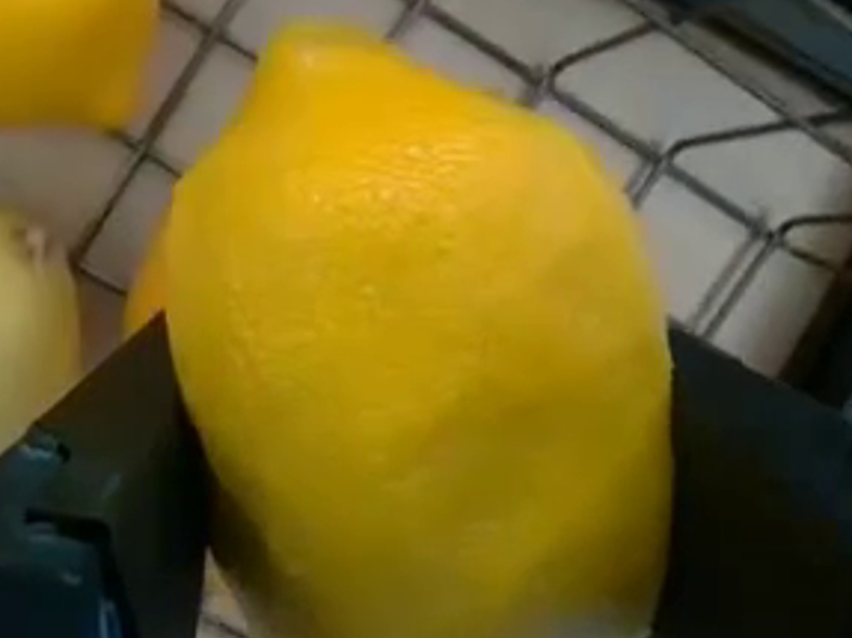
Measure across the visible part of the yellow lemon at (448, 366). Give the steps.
Real size: about 4.1 cm
Edges: (210, 456), (654, 289)
Size in pixels = sqrt((654 - 210)^2 + (456 - 289)^2) = 474 px
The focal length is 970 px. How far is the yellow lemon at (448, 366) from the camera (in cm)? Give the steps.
Distance = focal length * real size / size in pixels = 970 * 4.1 / 474 = 8.4 cm
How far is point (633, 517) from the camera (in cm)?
8.2
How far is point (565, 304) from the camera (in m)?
0.079
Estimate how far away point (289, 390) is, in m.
0.078
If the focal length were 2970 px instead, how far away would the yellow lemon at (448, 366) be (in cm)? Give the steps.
Distance = focal length * real size / size in pixels = 2970 * 4.1 / 474 = 25.7 cm
